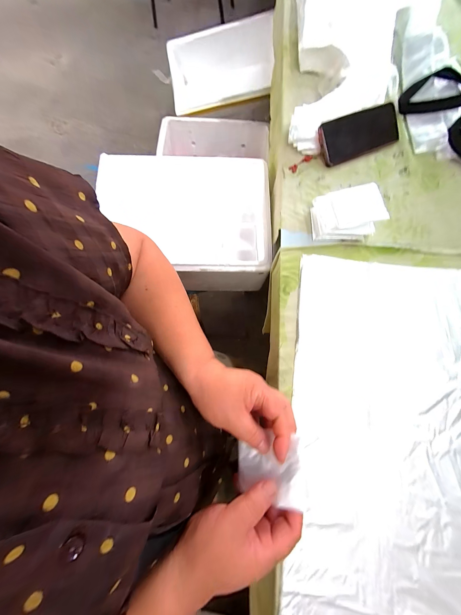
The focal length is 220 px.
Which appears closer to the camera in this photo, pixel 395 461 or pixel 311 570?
pixel 311 570

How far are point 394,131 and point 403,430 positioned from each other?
21.59 inches

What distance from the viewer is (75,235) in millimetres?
191

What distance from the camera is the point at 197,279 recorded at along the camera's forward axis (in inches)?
20.14

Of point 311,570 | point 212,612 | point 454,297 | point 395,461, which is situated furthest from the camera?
point 212,612

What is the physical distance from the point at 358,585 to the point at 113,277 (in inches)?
17.95

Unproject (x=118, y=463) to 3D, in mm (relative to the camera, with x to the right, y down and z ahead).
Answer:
(-83, 115, 163)

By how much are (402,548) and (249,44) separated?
184.4cm

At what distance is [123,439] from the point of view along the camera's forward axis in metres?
0.170

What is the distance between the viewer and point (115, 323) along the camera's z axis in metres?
0.200

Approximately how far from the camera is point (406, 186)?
1.377ft

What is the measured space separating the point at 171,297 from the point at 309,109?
1.493ft

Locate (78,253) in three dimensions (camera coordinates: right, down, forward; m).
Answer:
(-0.129, -0.046, 0.188)

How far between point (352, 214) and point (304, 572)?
49.3 cm

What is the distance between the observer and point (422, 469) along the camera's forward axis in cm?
29.6

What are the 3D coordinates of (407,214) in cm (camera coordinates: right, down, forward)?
(32.5, -17.1, 40.6)

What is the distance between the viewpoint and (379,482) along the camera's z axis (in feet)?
0.971

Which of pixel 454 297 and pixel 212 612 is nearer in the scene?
pixel 454 297

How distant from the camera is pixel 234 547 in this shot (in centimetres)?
20.5

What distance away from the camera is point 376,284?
37.2cm

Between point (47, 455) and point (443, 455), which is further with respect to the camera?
point (443, 455)

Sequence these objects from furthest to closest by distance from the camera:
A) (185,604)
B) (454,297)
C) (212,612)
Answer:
(212,612) → (454,297) → (185,604)

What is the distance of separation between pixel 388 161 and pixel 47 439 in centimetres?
64.2
